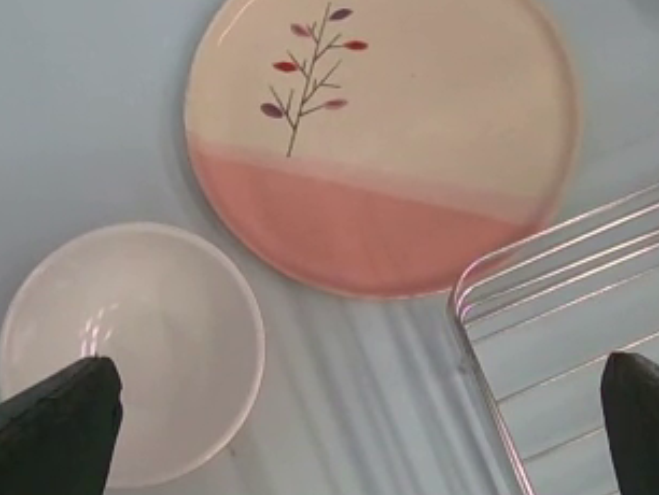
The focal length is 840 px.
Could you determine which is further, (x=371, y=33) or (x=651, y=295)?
(x=371, y=33)

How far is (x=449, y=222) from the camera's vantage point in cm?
43.5

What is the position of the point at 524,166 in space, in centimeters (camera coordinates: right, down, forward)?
(10.3, -4.2, 44.1)

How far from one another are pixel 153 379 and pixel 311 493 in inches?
3.77

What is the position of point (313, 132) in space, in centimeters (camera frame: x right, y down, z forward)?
(-0.8, -6.1, 44.9)

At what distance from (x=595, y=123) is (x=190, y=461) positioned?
274 millimetres

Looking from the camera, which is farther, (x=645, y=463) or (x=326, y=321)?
(x=326, y=321)

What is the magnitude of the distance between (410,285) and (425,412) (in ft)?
0.210

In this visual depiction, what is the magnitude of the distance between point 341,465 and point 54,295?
0.165m

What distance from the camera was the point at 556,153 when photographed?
44.3cm

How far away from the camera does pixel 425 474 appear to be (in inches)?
16.05

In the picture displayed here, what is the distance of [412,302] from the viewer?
42.9 centimetres

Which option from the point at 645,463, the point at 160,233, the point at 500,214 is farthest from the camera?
the point at 500,214

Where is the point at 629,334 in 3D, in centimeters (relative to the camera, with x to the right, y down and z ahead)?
(15.4, 4.5, 42.4)

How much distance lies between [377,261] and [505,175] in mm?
82

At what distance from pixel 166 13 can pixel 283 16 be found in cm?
6.5

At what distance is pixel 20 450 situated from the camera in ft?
0.360

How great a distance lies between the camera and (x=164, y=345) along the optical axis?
16.59 inches

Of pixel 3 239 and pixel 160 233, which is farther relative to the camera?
pixel 3 239

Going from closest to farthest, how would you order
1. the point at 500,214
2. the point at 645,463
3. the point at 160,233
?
the point at 645,463
the point at 160,233
the point at 500,214

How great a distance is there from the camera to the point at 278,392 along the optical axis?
0.419 meters

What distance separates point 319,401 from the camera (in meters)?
0.417

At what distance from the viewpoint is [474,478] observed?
0.407m
